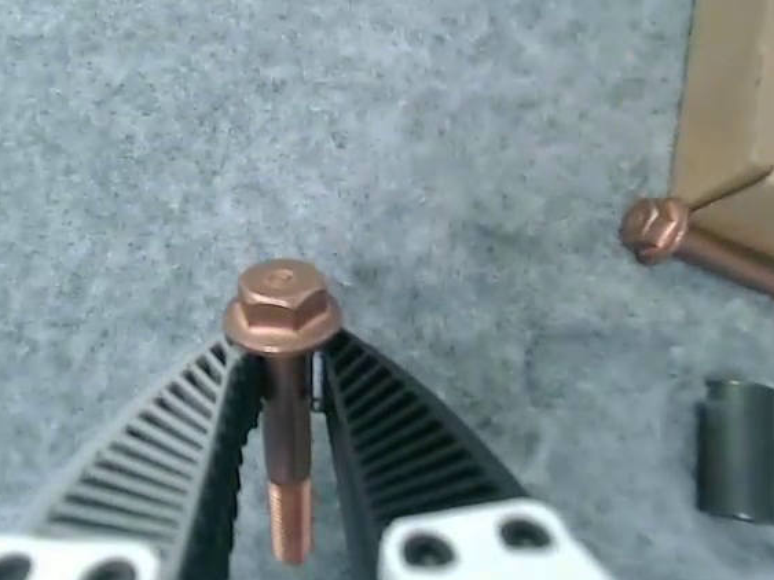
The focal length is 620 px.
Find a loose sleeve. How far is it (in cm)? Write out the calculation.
Position in the image: (738, 444)
Endpoints: (736, 380), (736, 518)
Size in the image = 518 − 380 = 138 px
Actual size ≈ 3.4 cm
Distance from the camera = focal length × actual size / size in the image = 620 × 3.4 / 138 = 15.3 cm
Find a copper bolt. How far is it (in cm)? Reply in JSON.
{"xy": [286, 408], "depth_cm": 11.3}
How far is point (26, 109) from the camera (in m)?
0.18
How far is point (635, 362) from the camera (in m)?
0.17
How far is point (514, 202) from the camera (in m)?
0.18
